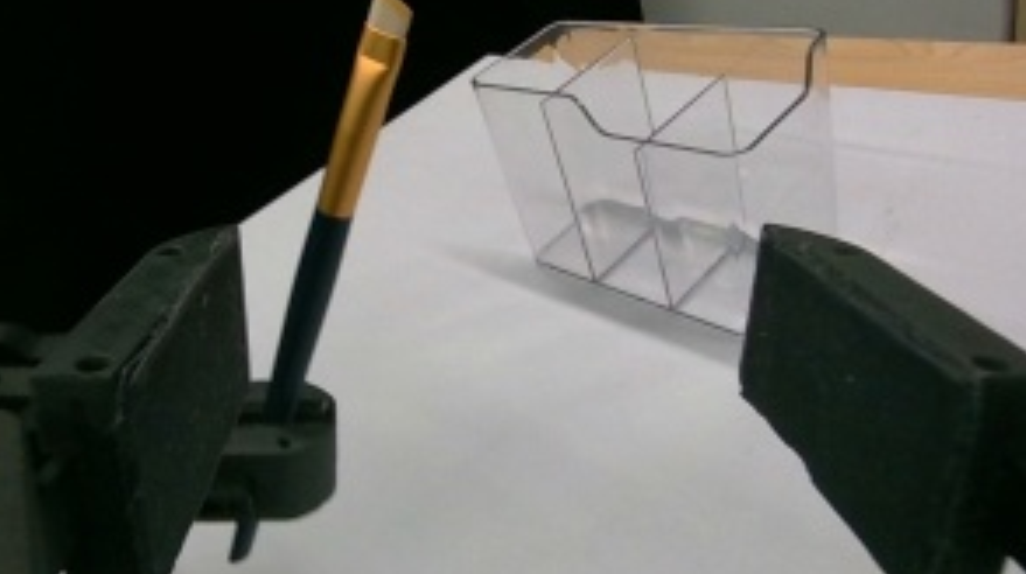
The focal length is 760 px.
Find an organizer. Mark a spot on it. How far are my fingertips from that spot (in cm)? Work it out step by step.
Where the fingertips would meet: pixel (489, 271), depth ≈ 11.2 cm
Organizer: pixel (667, 159), depth ≈ 26.5 cm
Forward = object depth - fingertip depth = 26.5 - 11.2 = 15.3 cm
Right of the fingertips ≈ 7.4 cm
Down from the fingertips ≈ -3.0 cm
Distance = sqrt(forward^2 + right^2 + down^2) = sqrt(15.3^2 + 7.4^2 + (-3.0)^2) = 17.3 cm
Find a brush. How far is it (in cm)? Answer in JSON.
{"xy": [344, 176], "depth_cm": 13.6}
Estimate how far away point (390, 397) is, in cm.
33.2
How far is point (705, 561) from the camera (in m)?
0.226
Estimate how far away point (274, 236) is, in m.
0.495
